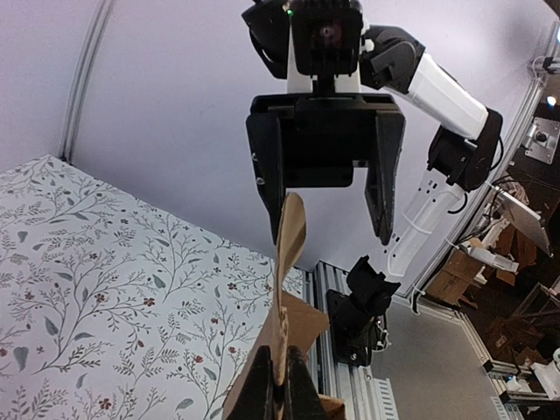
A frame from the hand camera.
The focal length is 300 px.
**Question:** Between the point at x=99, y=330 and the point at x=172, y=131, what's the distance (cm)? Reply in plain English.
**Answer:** The point at x=172, y=131 lies at a distance from the point at x=99, y=330 of about 46.6 centimetres.

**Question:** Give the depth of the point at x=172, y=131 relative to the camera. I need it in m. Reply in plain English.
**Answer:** In this image, the depth of the point at x=172, y=131 is roughly 0.644 metres.

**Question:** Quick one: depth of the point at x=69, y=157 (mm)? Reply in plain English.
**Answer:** Relative to the camera, the point at x=69, y=157 sits at a depth of 666 millimetres.

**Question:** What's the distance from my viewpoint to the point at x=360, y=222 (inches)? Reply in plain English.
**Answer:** The camera is separated from the point at x=360, y=222 by 28.0 inches.

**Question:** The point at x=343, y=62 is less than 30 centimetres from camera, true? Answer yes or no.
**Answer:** yes

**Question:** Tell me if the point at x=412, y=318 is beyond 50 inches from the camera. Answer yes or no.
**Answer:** no

